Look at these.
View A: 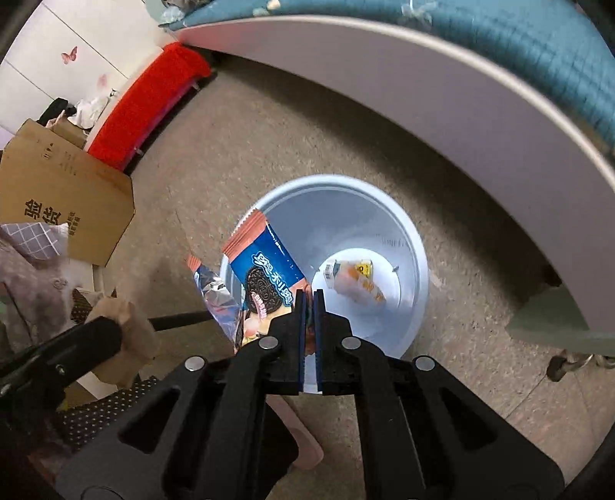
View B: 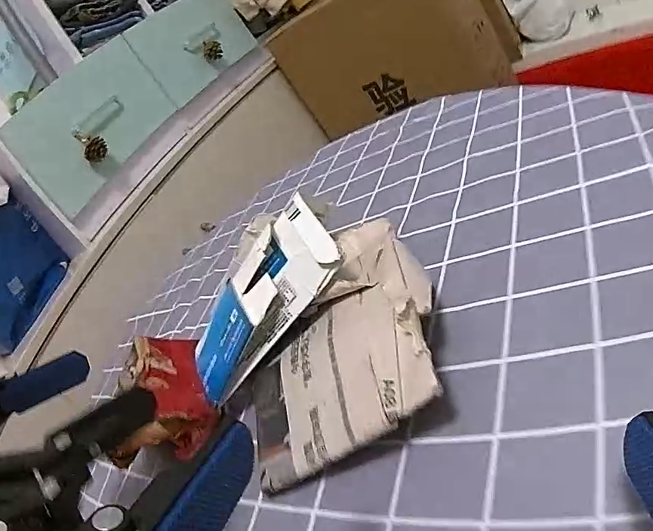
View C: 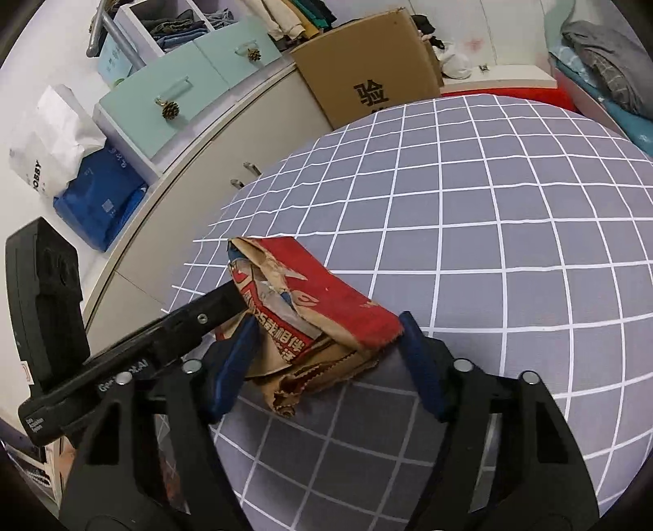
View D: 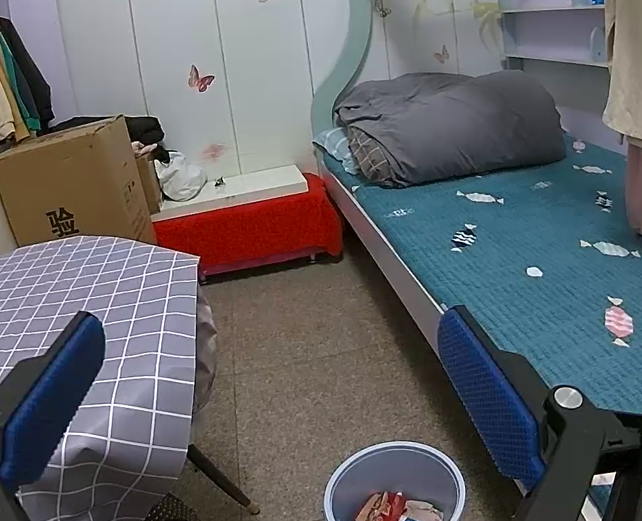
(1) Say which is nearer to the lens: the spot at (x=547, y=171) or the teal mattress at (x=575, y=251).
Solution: The teal mattress at (x=575, y=251) is nearer the lens.
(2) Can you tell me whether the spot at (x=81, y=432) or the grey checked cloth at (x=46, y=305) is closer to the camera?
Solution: Pretty sure it's the spot at (x=81, y=432).
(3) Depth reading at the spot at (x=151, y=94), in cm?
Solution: Maybe 169.7 centimeters.
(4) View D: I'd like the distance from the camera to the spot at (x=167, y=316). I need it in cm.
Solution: Roughly 43.2 centimeters.
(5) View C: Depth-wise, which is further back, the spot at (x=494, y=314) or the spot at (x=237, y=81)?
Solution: Probably the spot at (x=237, y=81).
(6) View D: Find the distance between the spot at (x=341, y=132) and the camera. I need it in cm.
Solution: Its depth is about 181.7 centimeters.
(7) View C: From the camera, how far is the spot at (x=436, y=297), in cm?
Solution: Its depth is about 12.4 centimeters.
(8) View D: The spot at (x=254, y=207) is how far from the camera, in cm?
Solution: Roughly 169.5 centimeters.
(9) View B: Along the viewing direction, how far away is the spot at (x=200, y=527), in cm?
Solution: I'd say 8.2 centimeters.
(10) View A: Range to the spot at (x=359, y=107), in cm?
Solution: Close to 60.7 centimeters.
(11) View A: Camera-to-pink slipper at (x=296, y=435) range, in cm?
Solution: It's 37.0 centimeters away.
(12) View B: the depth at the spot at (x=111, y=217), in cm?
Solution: I'd estimate 84.2 centimeters.
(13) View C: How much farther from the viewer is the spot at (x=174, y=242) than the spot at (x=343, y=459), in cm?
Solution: Depth difference is 38.6 centimeters.
